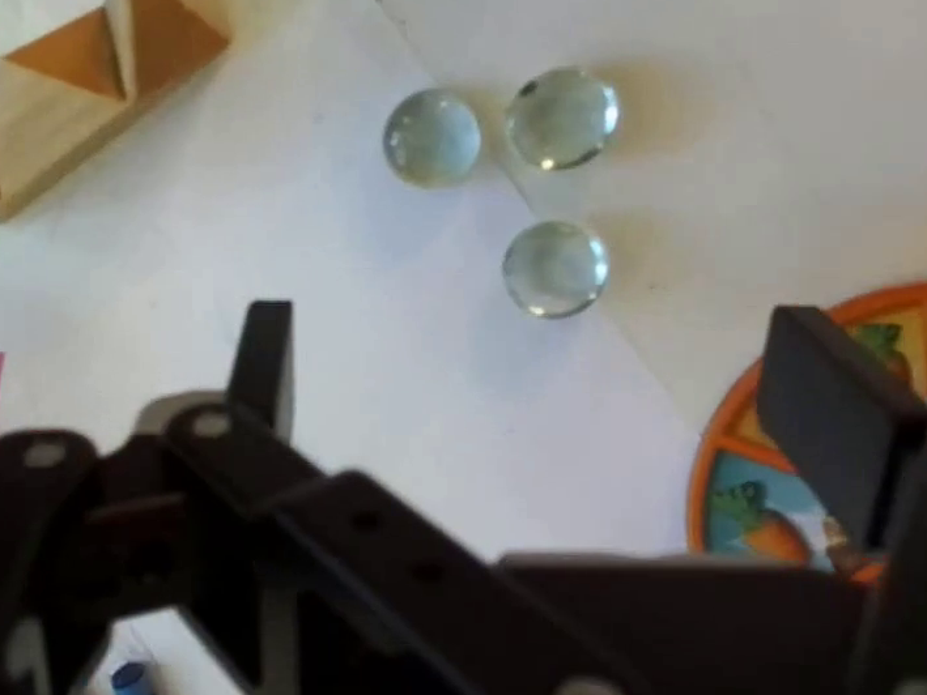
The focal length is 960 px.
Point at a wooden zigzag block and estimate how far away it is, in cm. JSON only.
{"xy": [59, 92], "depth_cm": 16.8}
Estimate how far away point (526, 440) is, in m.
0.195
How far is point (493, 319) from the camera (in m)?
0.189
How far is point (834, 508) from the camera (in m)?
0.137
